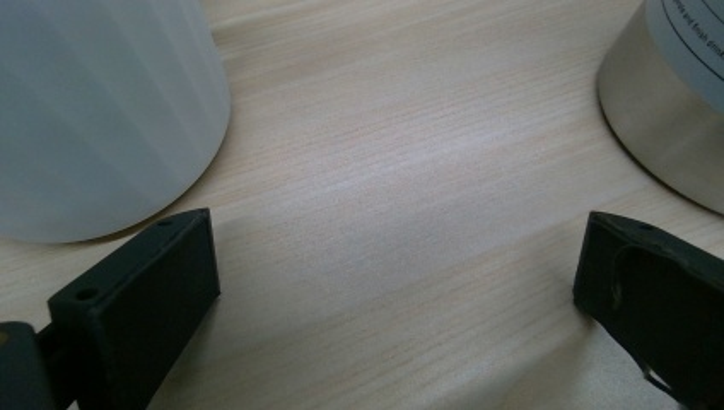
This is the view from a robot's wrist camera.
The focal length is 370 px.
<question>Work out how far point [714, 231] is from the camera's viewpoint.
[A] 0.164 m
[B] 0.101 m</question>
<answer>[B]</answer>
<question>Point [668, 84] vs point [666, 301]: is the first one nearer the camera?
[A] No
[B] Yes</question>
<answer>[A]</answer>
<question>Which is the closer of the two, point [526, 43] or point [81, 134]?
[A] point [81, 134]
[B] point [526, 43]</question>
<answer>[A]</answer>
<question>If I'm looking through this camera, how far away is point [521, 192]?
[A] 0.234 m
[B] 0.107 m
[C] 0.508 m</question>
<answer>[B]</answer>
<question>From the camera, how far is point [349, 139]?
[A] 0.117 m
[B] 0.230 m</question>
<answer>[A]</answer>
<question>How far apart are point [81, 134] and point [714, 231] in real space, point to point?
[A] 0.156 m
[B] 0.233 m</question>
<answer>[A]</answer>
<question>Calculate the distance from point [521, 192] to point [349, 139].
[A] 0.031 m
[B] 0.054 m</question>
<answer>[B]</answer>
